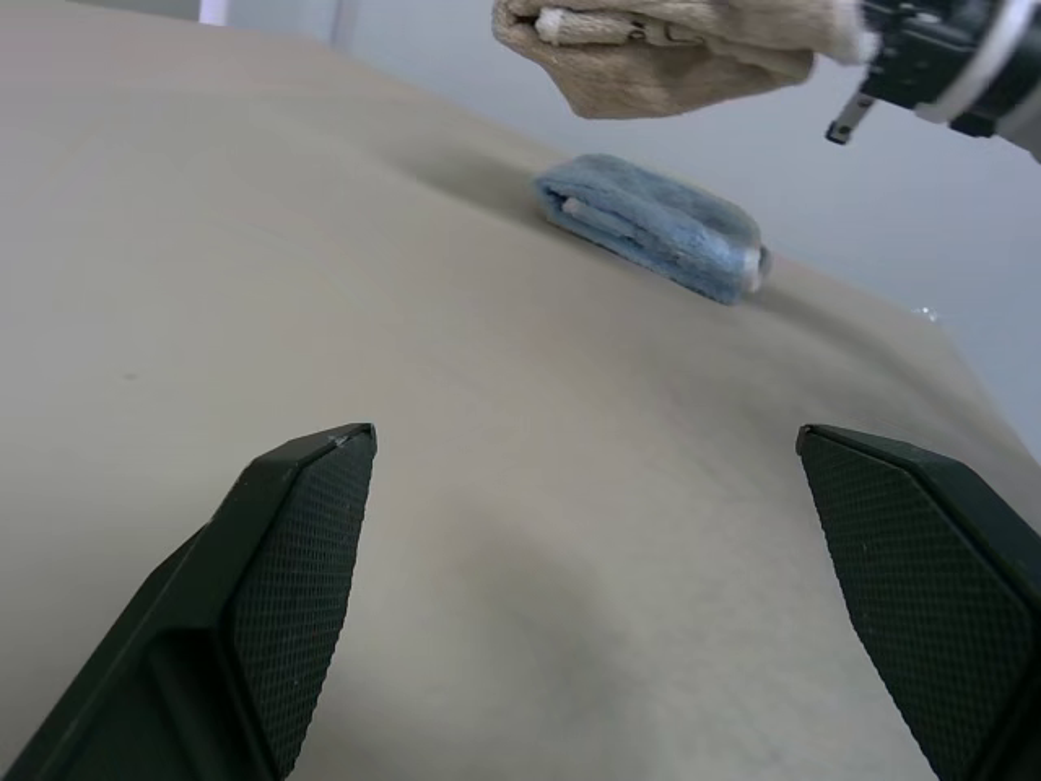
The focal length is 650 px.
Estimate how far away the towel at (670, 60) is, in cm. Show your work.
True span ≈ 14.5 cm
Edge pixels: (527, 60), (867, 60)
Span in pixels = 867 − 527 = 340 px
Depth = focal length × true span ÷ span in pixels = 650 × 14.5 ÷ 340 = 27.7 cm
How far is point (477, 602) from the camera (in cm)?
14.5
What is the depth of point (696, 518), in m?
0.207
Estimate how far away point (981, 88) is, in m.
0.283
